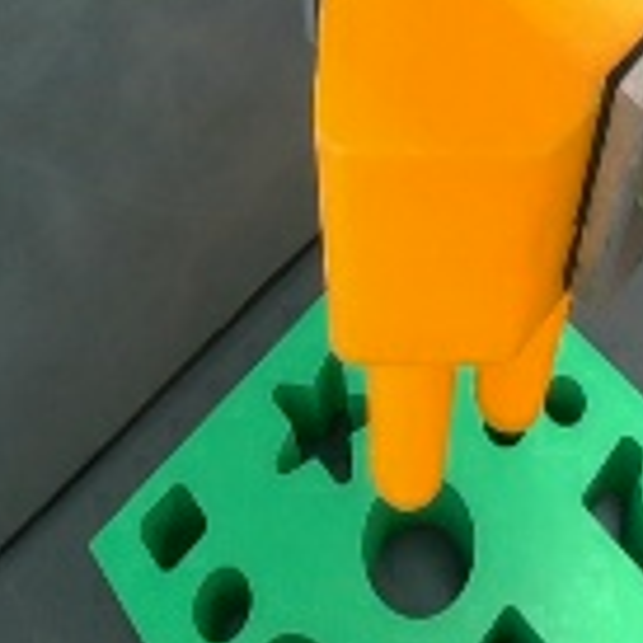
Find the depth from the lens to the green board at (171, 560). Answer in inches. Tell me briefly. Roughly 15.3 inches from the viewpoint.
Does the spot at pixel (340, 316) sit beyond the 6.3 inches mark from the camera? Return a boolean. False
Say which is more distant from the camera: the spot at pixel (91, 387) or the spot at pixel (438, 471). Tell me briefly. That would be the spot at pixel (91, 387).
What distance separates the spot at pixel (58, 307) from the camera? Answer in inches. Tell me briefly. 16.4 inches.
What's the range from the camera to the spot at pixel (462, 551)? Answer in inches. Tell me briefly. I'd estimate 14.8 inches.
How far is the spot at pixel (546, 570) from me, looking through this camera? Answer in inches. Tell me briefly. Maybe 12.8 inches.
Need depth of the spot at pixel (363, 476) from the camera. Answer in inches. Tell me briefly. The camera is 14.0 inches from the spot at pixel (363, 476).
